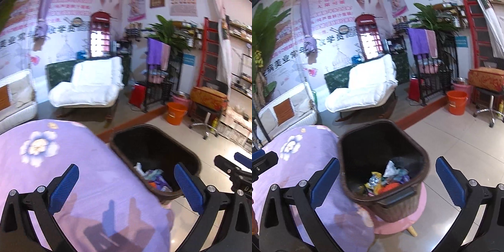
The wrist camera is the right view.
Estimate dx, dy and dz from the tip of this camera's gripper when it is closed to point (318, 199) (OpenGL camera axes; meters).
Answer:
(-0.054, -0.014, 0.065)

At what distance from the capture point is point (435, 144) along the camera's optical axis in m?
1.029

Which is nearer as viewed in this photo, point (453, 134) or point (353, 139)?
point (353, 139)

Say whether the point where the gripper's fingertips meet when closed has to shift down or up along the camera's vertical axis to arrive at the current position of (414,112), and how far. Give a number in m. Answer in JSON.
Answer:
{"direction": "up", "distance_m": 0.192}

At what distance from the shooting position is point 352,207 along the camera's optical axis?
203 millimetres

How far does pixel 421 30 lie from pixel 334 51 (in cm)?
194.9

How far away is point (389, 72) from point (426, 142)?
1.116 meters

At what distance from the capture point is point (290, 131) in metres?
0.483

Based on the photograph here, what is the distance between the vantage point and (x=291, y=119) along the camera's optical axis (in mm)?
1377

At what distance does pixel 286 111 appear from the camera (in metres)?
1.496

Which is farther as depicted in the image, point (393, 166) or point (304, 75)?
point (304, 75)

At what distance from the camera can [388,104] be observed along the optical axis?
1556 millimetres

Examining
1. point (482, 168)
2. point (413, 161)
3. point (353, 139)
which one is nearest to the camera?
point (413, 161)

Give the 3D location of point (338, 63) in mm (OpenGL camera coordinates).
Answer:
(-895, 1372, -2309)

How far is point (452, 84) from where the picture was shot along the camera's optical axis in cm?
158.1

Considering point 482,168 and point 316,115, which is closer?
point 482,168

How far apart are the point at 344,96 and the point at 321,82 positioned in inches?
52.96

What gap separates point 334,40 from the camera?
6.667 ft

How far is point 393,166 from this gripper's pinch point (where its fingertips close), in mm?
428

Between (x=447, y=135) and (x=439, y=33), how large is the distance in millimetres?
1384

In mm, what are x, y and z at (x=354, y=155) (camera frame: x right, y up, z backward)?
(-94, -117, -469)

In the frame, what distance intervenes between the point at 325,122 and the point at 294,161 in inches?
63.49

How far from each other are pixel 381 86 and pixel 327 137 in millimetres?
863

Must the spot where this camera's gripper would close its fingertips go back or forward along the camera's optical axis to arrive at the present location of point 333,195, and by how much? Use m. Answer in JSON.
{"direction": "forward", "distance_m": 0.063}

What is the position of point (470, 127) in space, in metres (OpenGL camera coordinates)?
(1.028, -0.018, -1.039)

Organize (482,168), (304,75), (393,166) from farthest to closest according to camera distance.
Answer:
(304,75) → (482,168) → (393,166)

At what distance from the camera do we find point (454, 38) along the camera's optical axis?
1261 mm
